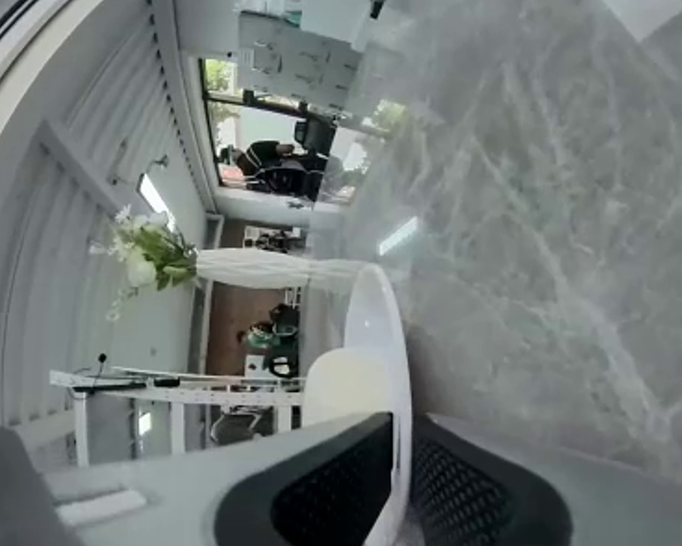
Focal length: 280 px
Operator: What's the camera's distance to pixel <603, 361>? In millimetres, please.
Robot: It's about 44 millimetres away.
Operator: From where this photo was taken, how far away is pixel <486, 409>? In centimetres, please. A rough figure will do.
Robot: Depth: 8 centimetres.
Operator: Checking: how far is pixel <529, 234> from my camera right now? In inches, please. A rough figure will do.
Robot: Approximately 3 inches.
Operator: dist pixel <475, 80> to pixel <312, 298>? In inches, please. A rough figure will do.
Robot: roughly 16 inches
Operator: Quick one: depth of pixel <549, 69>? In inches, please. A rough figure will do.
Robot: Somewhere near 2 inches.
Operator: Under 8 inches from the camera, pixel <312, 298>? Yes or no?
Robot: no
